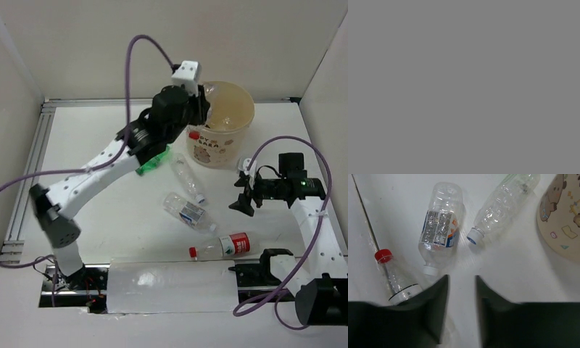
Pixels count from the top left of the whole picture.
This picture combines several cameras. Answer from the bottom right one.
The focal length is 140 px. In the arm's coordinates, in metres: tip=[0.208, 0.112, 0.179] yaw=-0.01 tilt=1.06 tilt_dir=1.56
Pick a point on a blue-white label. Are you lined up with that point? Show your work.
Blue-white label: at (440, 232)
Going straight down, the gripper lands at: (465, 282)
Offset right in the image ≈ -0.046 m
Offset up in the image ≈ 0.093 m
Image right, in the arm's axes = (cos(yaw), sin(yaw)) = (cos(-0.01), sin(-0.01)) = (1.000, -0.010)
Image up, in the arm's axes = (-sin(yaw), cos(yaw)) = (0.010, 1.000)
Move = offset right · image right + offset up · image up = -0.046 · (1.000, -0.010) + 0.093 · (0.010, 1.000) = (-0.045, 0.093) m
Target = tip + move = (0.208, 0.112) + (-0.045, 0.093) = (0.163, 0.205) m
Length of the move = √((-0.045)² + 0.093²) = 0.103 m
Lined up (within 0.02 m)? 0.103 ≥ 0.02, so no
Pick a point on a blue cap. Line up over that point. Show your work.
Blue cap: at (475, 236)
Going straight down, the gripper lands at: (465, 282)
Offset right in the image ≈ 0.021 m
Offset up in the image ≈ 0.093 m
Image right, in the arm's axes = (cos(yaw), sin(yaw)) = (cos(-0.01), sin(-0.01)) = (1.000, -0.010)
Image up, in the arm's axes = (-sin(yaw), cos(yaw)) = (0.010, 1.000)
Move = offset right · image right + offset up · image up = 0.021 · (1.000, -0.010) + 0.093 · (0.010, 1.000) = (0.022, 0.093) m
Target = tip + move = (0.208, 0.112) + (0.022, 0.093) = (0.230, 0.205) m
Length of the move = √(0.022² + 0.093²) = 0.096 m
Lined up to begin with (within 0.02 m)? 0.096 ≥ 0.02, so no
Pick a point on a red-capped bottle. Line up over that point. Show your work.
Red-capped bottle: at (395, 279)
Going straight down, the gripper lands at: (465, 282)
Offset right in the image ≈ -0.157 m
Offset up in the image ≈ 0.007 m
Image right, in the arm's axes = (cos(yaw), sin(yaw)) = (cos(-0.01), sin(-0.01)) = (1.000, -0.010)
Image up, in the arm's axes = (-sin(yaw), cos(yaw)) = (0.010, 1.000)
Move = offset right · image right + offset up · image up = -0.157 · (1.000, -0.010) + 0.007 · (0.010, 1.000) = (-0.157, 0.009) m
Target = tip + move = (0.208, 0.112) + (-0.157, 0.009) = (0.051, 0.121) m
Length of the move = √((-0.157)² + 0.009²) = 0.157 m
Lined up to begin with (within 0.02 m)? 0.157 ≥ 0.02, so no
